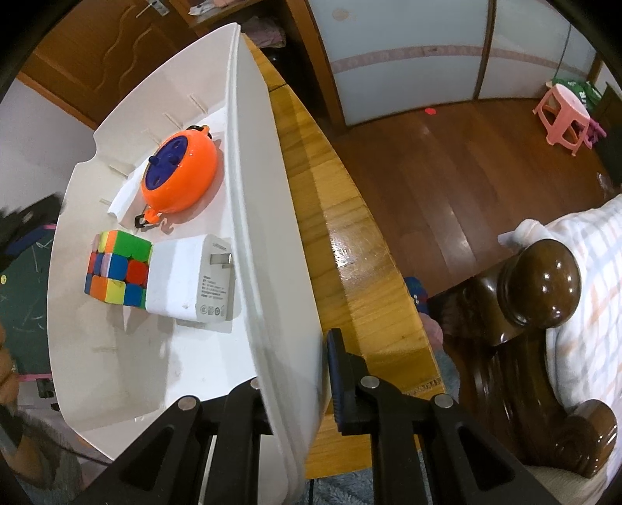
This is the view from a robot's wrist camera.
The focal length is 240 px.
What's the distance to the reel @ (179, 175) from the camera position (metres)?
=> 0.145 metres.
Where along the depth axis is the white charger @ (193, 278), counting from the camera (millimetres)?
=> 126 millimetres.
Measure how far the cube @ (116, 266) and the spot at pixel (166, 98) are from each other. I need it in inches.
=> 7.2 inches.
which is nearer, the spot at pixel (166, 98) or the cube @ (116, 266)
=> The cube @ (116, 266).
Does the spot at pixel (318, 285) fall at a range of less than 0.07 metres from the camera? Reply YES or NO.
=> NO.
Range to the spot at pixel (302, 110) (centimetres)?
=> 17.4 centimetres.
